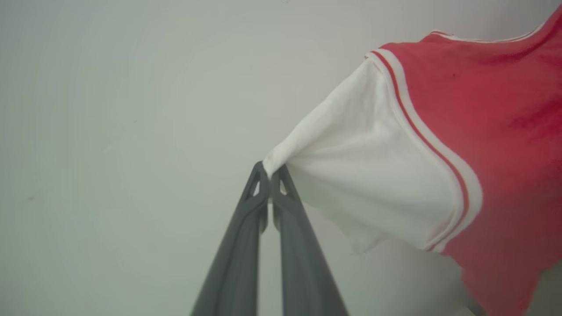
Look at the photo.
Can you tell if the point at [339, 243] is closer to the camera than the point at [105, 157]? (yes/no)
No
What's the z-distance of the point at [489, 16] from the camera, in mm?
About 264 mm
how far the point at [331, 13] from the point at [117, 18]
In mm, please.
About 247 mm
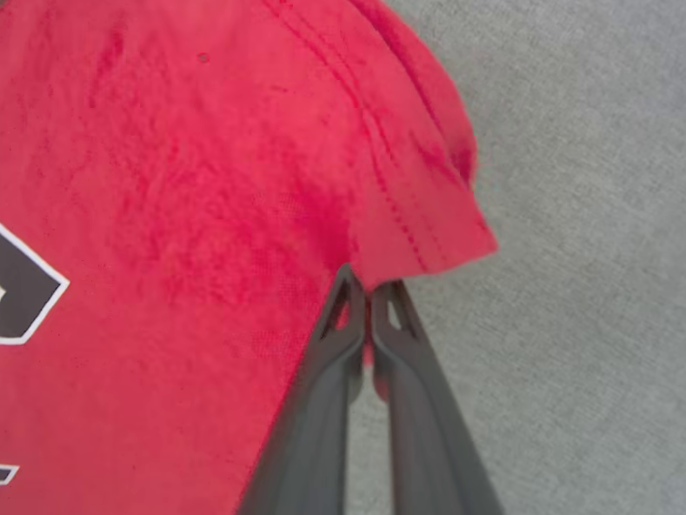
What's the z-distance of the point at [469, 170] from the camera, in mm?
About 158 mm
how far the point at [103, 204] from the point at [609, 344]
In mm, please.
About 212 mm
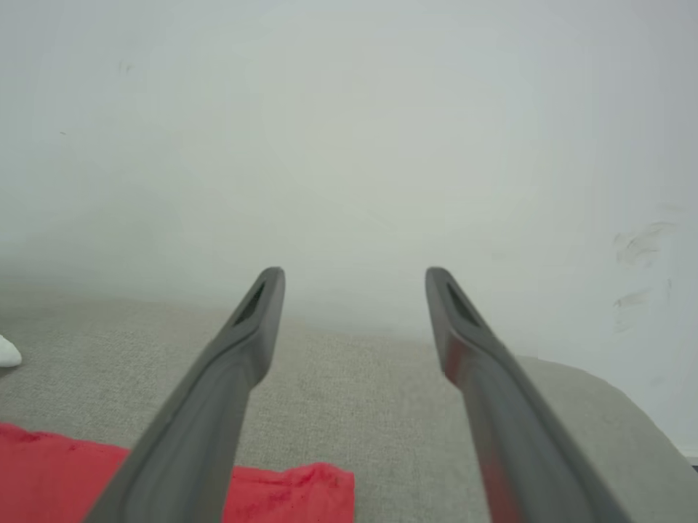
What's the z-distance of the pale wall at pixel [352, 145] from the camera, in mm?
About 466 mm
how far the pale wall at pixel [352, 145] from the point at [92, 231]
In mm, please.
About 431 mm
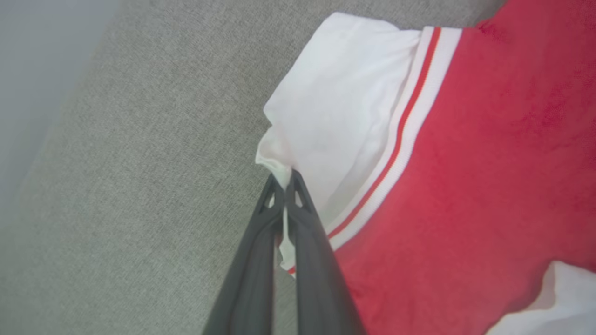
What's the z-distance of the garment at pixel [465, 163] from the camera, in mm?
About 133 mm
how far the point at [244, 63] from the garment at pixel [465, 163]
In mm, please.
About 147 mm
